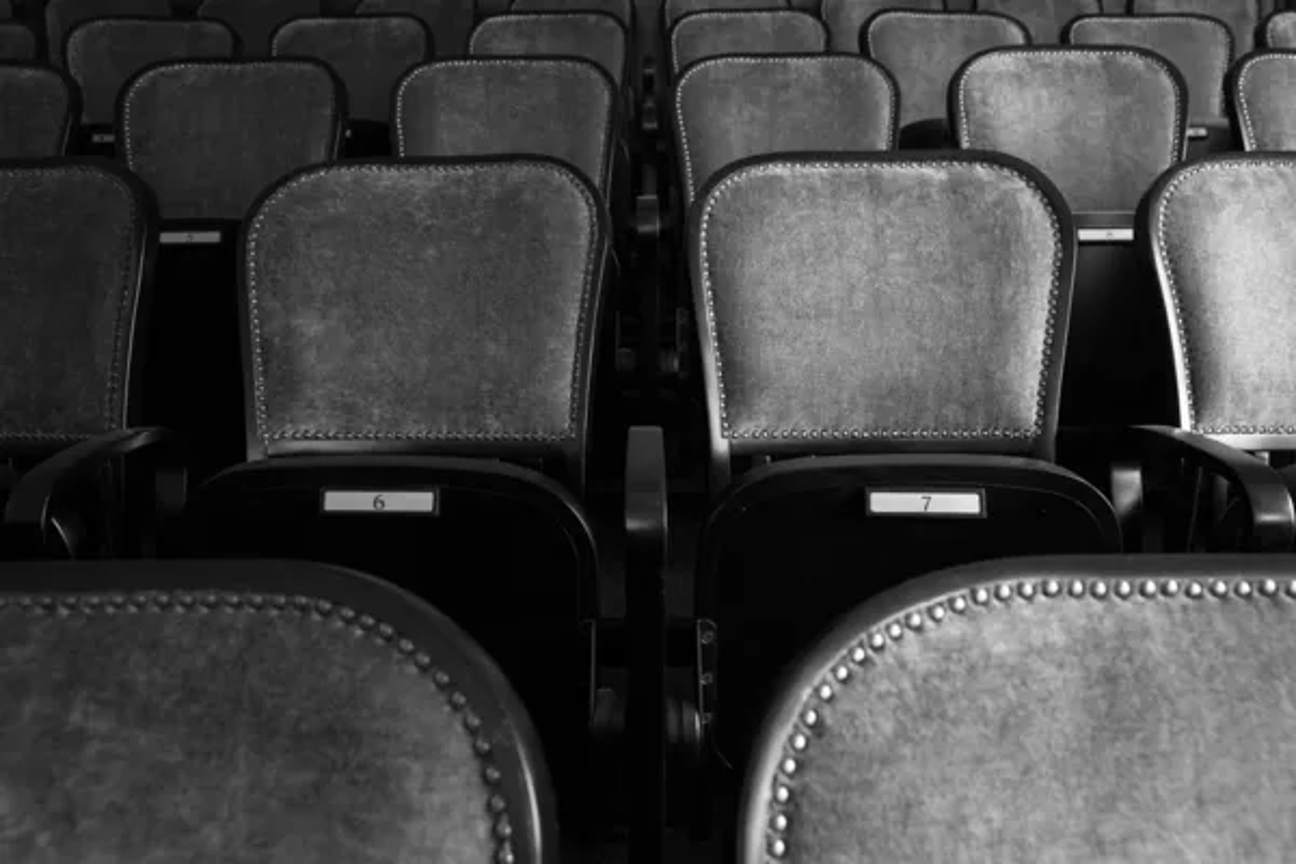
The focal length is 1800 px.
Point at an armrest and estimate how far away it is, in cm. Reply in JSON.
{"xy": [1234, 471], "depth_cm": 206.2}
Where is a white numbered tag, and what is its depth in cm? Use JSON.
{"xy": [925, 504], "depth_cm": 203.4}
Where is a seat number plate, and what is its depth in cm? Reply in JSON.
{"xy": [381, 502], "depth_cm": 206.7}
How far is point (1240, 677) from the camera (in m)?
1.313
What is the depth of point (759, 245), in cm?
245.2
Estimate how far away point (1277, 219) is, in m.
2.475
